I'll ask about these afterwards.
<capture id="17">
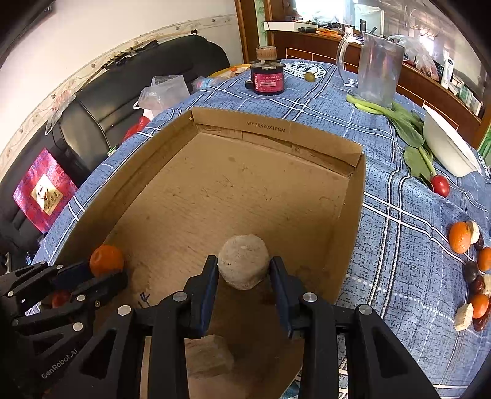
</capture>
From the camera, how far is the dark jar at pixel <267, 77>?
0.250 m
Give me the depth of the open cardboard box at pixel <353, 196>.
0.130 m
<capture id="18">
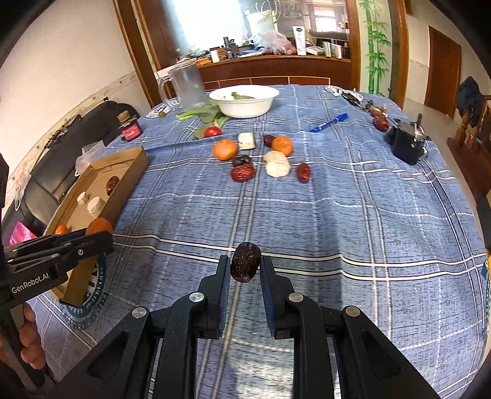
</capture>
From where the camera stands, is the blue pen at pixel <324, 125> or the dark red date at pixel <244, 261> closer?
the dark red date
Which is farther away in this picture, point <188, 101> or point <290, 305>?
point <188, 101>
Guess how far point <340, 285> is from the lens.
0.142 m
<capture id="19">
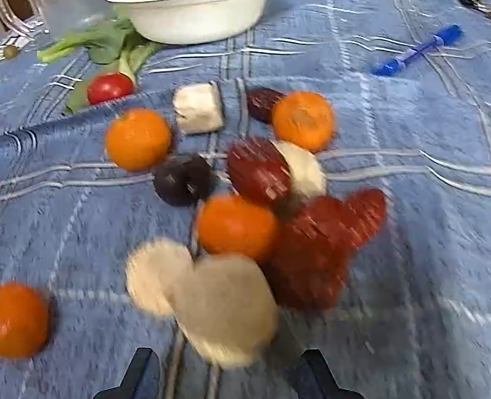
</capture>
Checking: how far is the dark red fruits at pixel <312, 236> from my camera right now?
0.126 m
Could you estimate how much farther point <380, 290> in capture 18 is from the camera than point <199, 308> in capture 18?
0.056 m
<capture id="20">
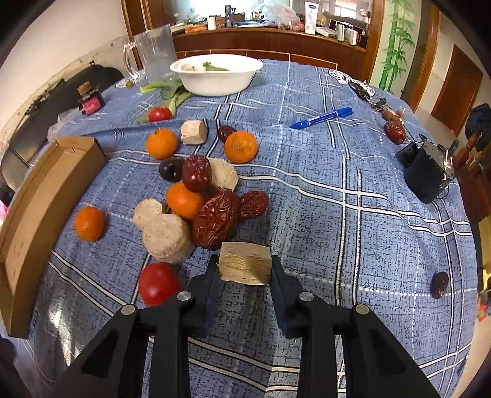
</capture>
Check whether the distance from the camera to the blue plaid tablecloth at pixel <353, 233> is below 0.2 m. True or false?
true
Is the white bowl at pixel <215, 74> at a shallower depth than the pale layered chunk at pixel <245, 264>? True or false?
false
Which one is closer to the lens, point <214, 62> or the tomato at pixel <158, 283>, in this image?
the tomato at pixel <158, 283>
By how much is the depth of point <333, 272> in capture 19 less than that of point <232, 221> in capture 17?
0.030 m
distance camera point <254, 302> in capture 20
0.114 m
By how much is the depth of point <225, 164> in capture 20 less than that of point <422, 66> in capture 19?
0.088 m
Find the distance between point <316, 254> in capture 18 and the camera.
0.167 m
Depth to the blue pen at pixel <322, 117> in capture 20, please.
0.214 m
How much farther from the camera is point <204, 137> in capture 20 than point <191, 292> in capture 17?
0.112 m
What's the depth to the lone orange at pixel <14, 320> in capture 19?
0.126 m
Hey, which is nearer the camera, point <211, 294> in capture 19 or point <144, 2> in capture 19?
point <211, 294> in capture 19
